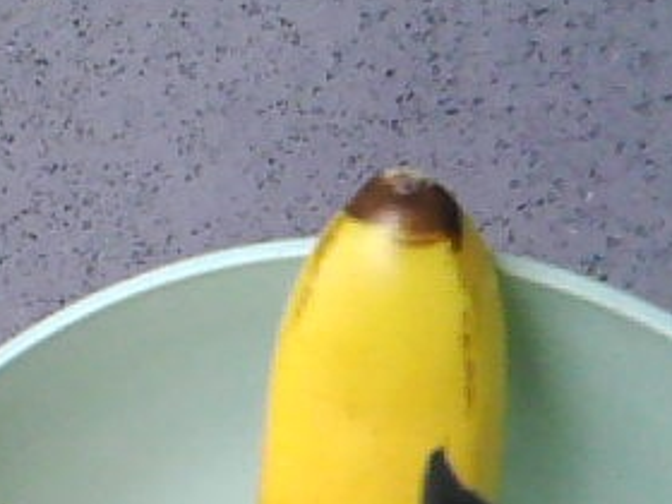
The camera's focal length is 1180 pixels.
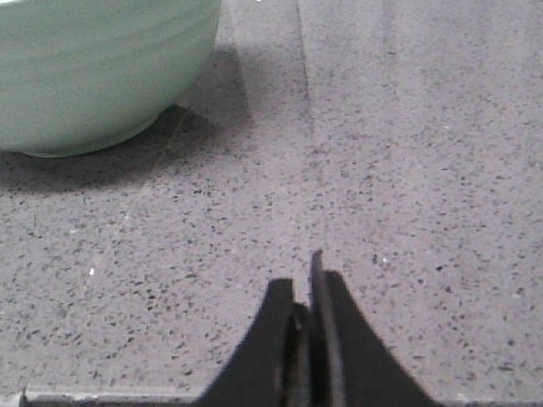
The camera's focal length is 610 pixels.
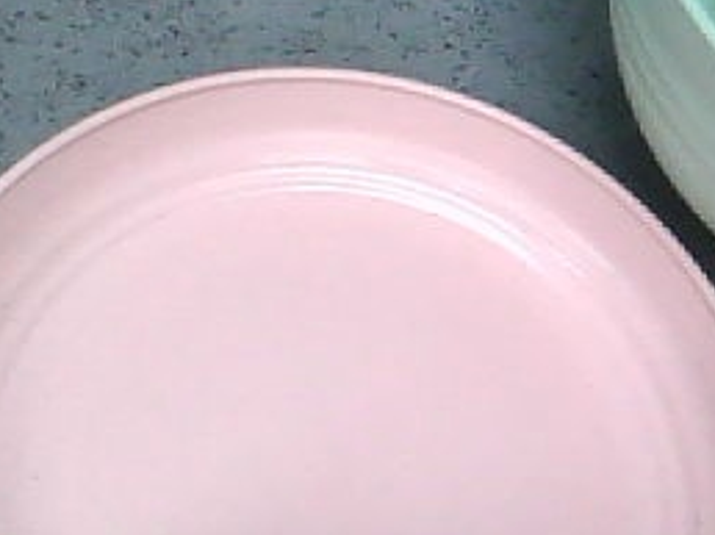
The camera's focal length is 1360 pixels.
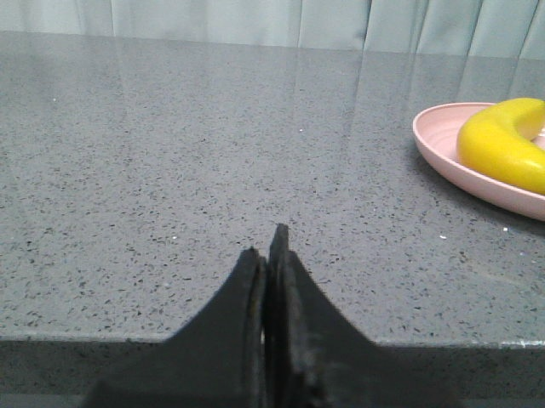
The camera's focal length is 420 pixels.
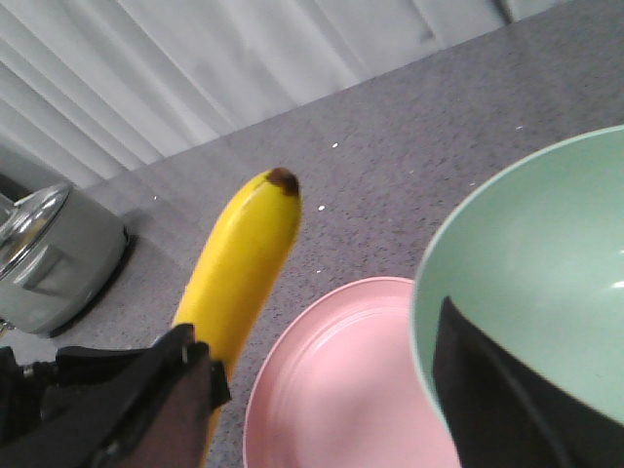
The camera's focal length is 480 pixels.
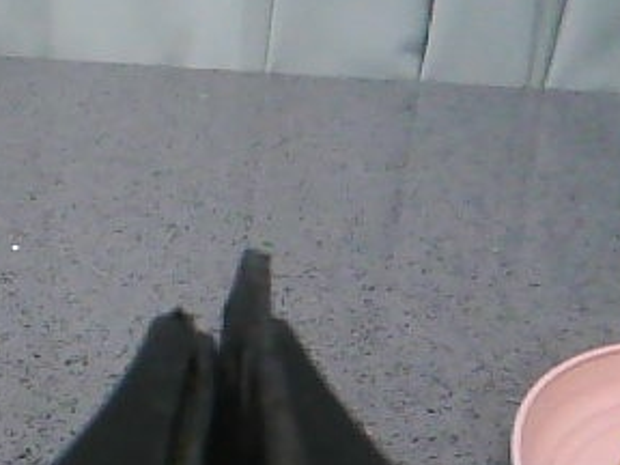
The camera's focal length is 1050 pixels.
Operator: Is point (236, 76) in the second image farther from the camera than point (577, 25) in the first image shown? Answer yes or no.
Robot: yes
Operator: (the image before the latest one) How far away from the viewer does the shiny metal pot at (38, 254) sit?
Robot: 28.3 in
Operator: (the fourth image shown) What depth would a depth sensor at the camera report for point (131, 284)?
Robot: 8.1 in
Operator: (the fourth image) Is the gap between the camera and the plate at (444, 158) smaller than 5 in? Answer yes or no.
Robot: no
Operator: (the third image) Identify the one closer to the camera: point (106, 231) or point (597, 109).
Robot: point (106, 231)
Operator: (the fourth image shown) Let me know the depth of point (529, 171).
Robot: 9.9 in
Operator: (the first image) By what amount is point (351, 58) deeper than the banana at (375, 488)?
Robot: 6.5 in
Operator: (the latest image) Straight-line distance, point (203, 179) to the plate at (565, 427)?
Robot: 10.7 in
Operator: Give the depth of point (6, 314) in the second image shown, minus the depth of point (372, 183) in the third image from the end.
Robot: -2.9 in
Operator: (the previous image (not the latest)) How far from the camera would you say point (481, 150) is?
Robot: 18.5 in
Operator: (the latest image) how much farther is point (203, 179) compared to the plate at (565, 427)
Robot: 7.7 in
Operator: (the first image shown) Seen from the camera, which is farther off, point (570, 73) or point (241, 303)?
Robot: point (570, 73)
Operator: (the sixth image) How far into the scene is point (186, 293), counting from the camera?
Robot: 19.8 in
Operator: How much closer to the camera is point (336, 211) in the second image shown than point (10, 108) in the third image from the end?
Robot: 5.7 in
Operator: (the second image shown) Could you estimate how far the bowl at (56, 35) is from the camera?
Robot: 9.9 in
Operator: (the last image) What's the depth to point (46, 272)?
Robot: 19.8 in
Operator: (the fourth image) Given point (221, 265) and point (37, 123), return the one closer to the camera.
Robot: point (221, 265)
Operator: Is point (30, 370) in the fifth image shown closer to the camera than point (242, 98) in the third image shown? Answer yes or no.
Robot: yes
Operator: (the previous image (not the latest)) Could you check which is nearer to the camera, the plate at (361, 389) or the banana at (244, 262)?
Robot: the banana
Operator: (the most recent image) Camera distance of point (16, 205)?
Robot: 22.1 in
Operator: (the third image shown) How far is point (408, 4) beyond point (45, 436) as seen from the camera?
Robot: 3.8 in
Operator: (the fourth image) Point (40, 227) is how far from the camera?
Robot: 9.5 in
